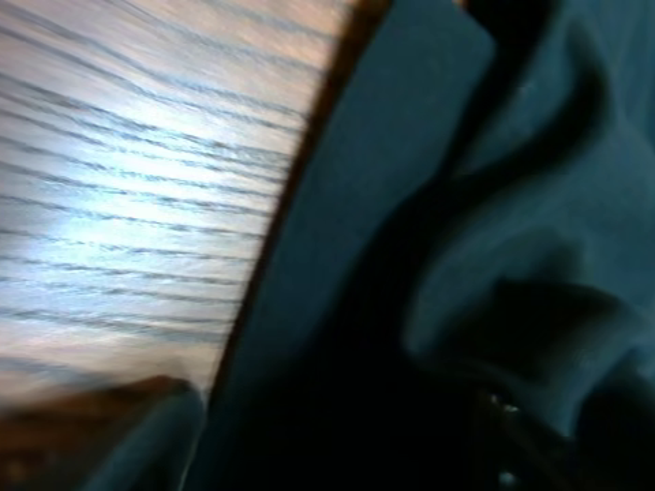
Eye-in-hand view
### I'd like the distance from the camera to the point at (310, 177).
11.2 centimetres.

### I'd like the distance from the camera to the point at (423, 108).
13.2 centimetres.

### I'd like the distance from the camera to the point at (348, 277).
12.3 centimetres.

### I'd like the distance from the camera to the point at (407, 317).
12.5 centimetres.

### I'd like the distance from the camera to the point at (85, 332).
8.4 centimetres.

